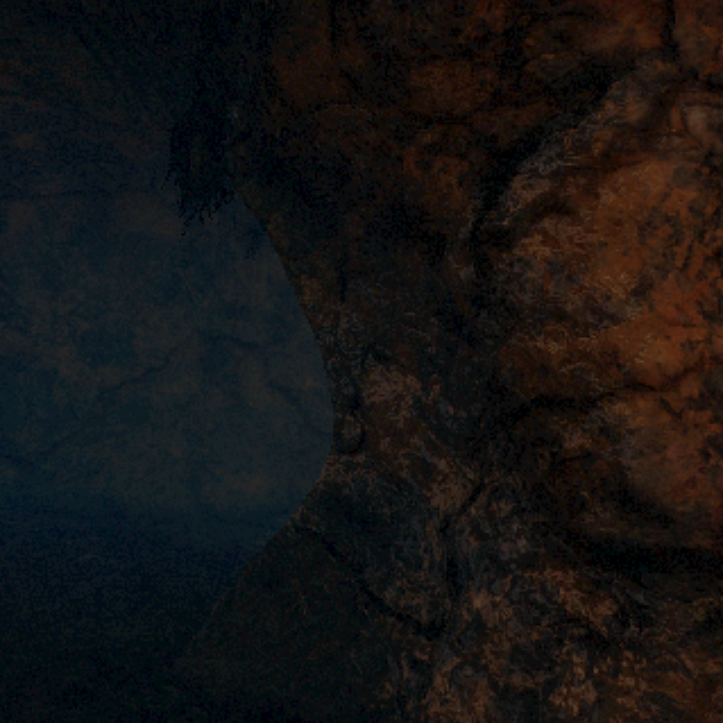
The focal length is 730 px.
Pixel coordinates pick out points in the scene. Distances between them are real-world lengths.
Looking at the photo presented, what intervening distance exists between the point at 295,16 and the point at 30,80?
4361 mm

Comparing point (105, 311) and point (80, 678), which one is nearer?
point (80, 678)

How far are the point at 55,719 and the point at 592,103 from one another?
161 inches

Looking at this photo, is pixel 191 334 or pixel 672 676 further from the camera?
pixel 191 334

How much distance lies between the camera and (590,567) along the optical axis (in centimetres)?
334

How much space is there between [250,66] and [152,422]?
6.45m

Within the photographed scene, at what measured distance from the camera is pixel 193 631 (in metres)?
5.44

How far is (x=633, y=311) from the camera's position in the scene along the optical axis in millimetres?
2916

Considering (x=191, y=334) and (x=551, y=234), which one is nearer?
(x=551, y=234)

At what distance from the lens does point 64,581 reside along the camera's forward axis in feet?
20.5

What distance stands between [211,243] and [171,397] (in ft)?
7.63

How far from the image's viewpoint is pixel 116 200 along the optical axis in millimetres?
9182

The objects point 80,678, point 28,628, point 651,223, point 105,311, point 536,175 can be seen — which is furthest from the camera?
point 105,311

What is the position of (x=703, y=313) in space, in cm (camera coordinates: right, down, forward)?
(125, -20, 292)

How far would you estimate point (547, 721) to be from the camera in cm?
321

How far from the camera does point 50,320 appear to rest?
9641 millimetres

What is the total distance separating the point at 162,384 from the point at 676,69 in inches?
332

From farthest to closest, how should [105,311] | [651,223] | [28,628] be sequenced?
[105,311] > [28,628] > [651,223]

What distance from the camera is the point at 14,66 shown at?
250 inches

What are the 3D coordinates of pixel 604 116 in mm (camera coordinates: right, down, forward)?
(973, -1003, 2974)

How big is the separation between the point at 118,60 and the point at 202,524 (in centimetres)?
583

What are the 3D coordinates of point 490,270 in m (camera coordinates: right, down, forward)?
(0.56, -0.42, 3.30)

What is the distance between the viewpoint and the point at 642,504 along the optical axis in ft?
9.73
